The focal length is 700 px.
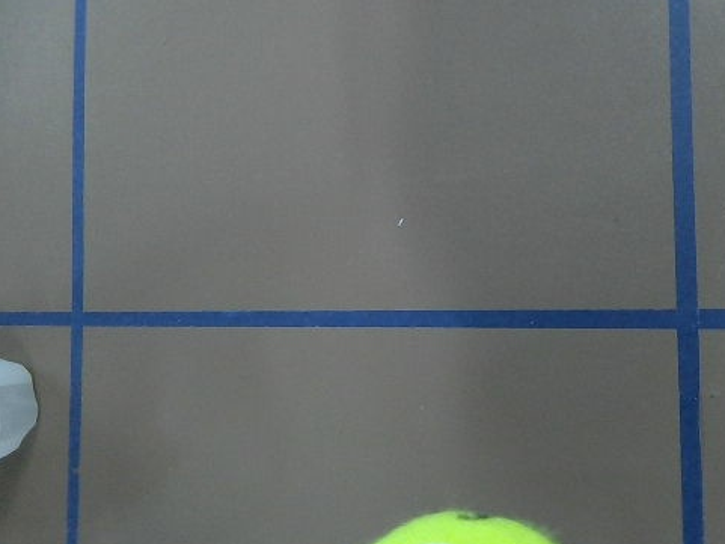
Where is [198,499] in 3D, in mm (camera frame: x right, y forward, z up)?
(-105, 457, -145)

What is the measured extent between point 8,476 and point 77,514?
67mm

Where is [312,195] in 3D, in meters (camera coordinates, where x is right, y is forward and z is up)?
(-0.030, 0.430, 0.048)

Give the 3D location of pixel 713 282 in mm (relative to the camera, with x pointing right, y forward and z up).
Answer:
(177, 341, -5)

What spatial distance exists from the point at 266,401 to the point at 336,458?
2.27 inches

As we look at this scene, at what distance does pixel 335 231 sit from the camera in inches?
16.68

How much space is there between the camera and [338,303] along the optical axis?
16.60 inches

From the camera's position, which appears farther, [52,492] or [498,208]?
[52,492]

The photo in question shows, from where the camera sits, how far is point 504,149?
1.260 feet

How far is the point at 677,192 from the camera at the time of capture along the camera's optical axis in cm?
34.8

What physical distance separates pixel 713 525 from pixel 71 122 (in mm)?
478

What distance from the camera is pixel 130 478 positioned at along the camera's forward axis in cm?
47.8

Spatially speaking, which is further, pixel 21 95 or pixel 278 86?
pixel 21 95

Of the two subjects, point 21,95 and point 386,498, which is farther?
point 21,95

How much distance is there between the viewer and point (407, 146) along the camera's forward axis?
1.334ft

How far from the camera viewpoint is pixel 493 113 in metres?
0.387

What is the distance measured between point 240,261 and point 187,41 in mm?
155

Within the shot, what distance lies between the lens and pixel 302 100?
0.435 m

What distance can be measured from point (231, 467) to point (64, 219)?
21.5 centimetres

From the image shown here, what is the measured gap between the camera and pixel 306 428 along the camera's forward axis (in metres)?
0.428

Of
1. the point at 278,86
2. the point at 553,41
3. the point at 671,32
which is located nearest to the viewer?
the point at 671,32

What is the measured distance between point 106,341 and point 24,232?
0.357 ft

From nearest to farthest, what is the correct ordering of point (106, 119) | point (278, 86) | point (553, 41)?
point (553, 41), point (278, 86), point (106, 119)
